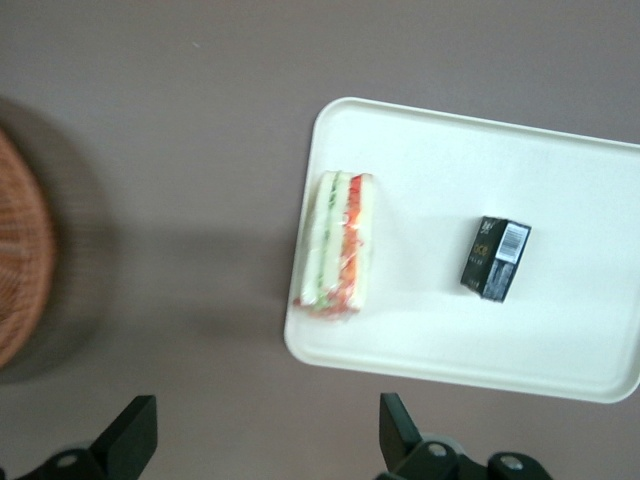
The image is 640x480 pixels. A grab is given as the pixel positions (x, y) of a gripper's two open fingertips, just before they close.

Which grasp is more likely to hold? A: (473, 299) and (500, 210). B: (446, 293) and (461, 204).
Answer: A

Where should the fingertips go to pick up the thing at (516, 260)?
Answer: [[461, 225], [517, 283]]

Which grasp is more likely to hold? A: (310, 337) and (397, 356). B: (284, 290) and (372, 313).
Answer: B

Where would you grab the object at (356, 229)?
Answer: [[285, 249], [384, 289]]

